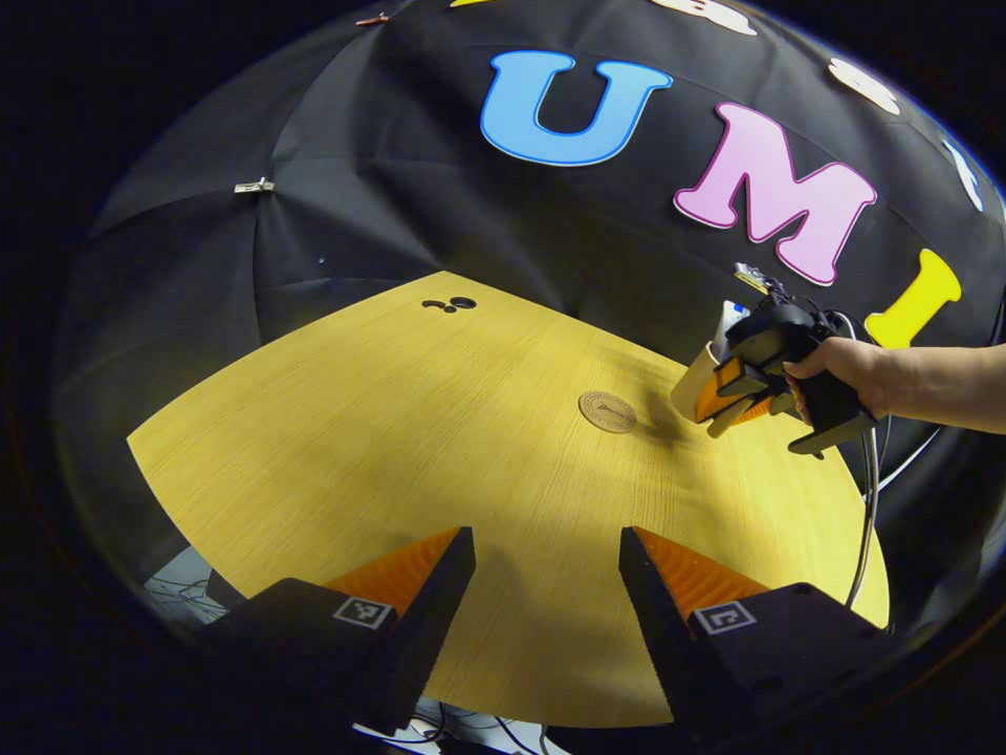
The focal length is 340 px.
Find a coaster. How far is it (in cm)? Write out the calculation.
Location: (607, 411)
Endpoints: (580, 398), (635, 426)
Apparent span = √((635 - 580)² + (426 - 398)²) = 62 px
True span ≈ 9.0 cm
Distance = focal length × true span / apparent span = 340 × 9.0 / 62 = 49.4 cm
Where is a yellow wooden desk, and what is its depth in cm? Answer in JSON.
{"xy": [387, 440], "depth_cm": 29.4}
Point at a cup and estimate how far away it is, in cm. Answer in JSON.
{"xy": [692, 380], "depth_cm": 39.8}
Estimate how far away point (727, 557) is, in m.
0.29
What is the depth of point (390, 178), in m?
0.51
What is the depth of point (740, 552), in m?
0.30
